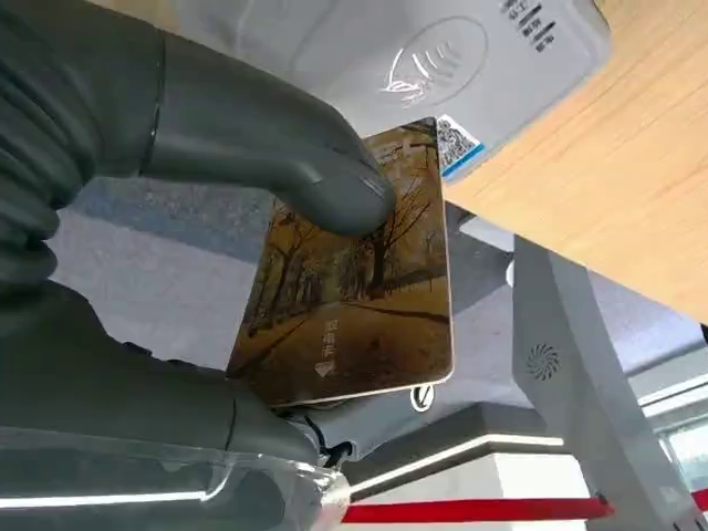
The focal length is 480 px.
(1) Which one's nearer, the point at [232, 27] or the point at [350, 108]?
a: the point at [350, 108]
b: the point at [232, 27]
Solution: b: the point at [232, 27]
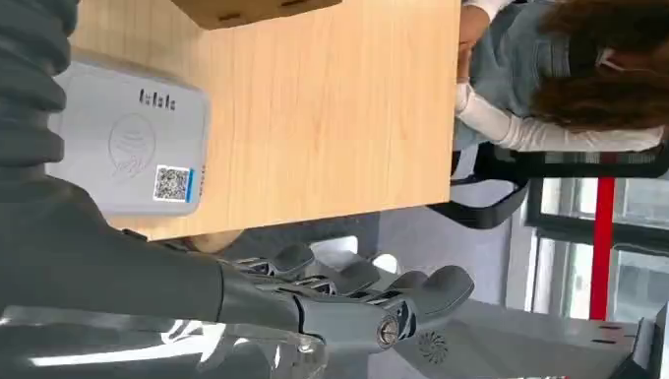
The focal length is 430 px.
(2) Which one's nearer, the point at [581, 12] or the point at [155, 144]?
a: the point at [581, 12]
b: the point at [155, 144]
Solution: b: the point at [155, 144]
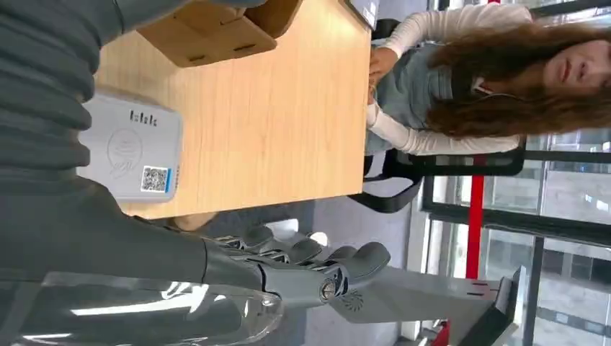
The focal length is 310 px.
(3) Which one's nearer, the point at [251, 70] or the point at [217, 18]?
a: the point at [217, 18]
b: the point at [251, 70]
Solution: a: the point at [217, 18]
